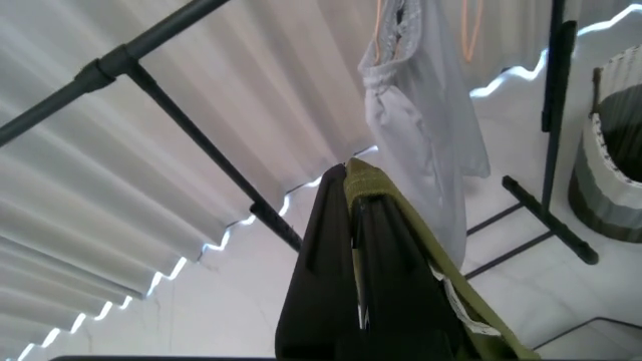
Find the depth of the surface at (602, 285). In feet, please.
I'd estimate 3.1ft.
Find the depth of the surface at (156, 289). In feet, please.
I'd estimate 5.6ft.
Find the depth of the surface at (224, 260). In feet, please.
I'd estimate 5.4ft.
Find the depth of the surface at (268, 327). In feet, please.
I'd estimate 4.4ft.
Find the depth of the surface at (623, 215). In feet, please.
I'd estimate 2.7ft.
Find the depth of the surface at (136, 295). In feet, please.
I'd estimate 5.6ft.
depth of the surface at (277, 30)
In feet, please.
It's 3.5ft away.
